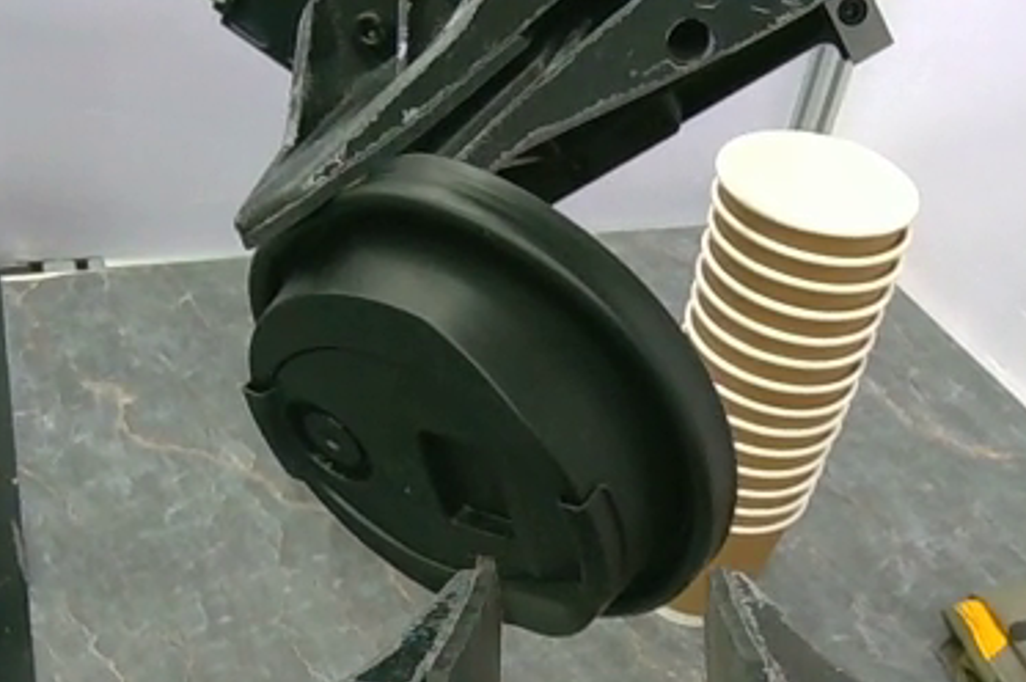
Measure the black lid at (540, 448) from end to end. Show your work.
Physical size ~ 8.0 cm
Endpoints: (305, 225), (685, 585)
Size in the image = sqrt((685 - 305)**2 + (585 - 225)**2) = 523 px
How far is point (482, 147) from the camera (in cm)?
17.4
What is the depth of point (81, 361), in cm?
68.5
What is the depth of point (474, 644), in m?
0.121
